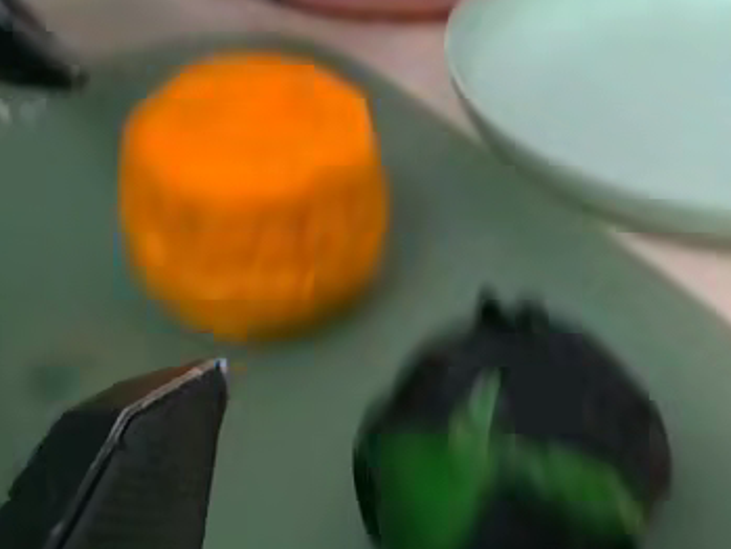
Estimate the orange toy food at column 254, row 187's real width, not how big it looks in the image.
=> 6.5 centimetres.
